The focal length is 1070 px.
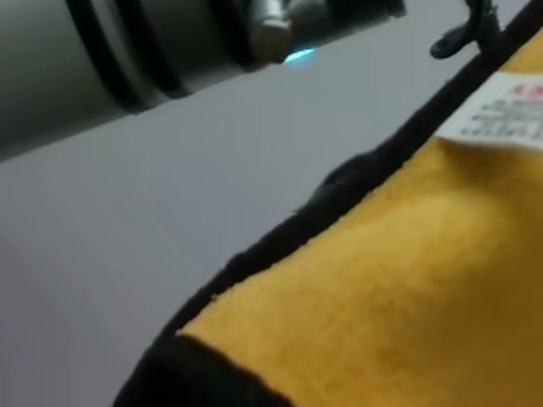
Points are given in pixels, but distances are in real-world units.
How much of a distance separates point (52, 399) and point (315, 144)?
0.224m

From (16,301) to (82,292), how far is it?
0.038 m

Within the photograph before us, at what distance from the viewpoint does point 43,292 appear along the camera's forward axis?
0.637 m

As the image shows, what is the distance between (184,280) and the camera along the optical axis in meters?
0.674

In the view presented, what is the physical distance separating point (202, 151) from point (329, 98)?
9.3cm

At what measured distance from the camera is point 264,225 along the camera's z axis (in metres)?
0.689

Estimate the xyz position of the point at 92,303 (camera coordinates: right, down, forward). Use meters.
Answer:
(-0.106, 0.059, 0.651)

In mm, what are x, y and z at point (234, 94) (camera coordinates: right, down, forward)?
(-23, -67, 659)

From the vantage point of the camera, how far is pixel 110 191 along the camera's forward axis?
0.640 m

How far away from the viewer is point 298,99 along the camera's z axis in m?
0.681

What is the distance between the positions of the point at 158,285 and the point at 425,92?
0.222 meters

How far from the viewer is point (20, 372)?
64.2 cm

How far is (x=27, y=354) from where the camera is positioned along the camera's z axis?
642mm

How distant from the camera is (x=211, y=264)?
2.229ft

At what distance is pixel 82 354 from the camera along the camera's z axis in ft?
2.153

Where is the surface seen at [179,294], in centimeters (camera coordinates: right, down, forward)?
(-5.7, 5.6, 67.5)

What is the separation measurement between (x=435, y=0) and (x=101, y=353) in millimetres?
314
